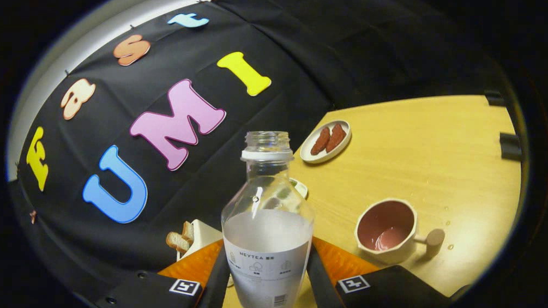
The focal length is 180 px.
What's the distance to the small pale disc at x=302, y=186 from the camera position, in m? Roughly 0.532 meters
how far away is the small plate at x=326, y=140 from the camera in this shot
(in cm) Roughly 61.9 centimeters
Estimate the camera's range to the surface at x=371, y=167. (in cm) Roughly 39.8 centimeters
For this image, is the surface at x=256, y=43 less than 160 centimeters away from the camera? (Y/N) Y
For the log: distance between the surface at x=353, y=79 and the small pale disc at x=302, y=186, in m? Roughly 0.757 meters
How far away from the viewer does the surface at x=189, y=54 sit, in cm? Roughly 67.7 centimeters
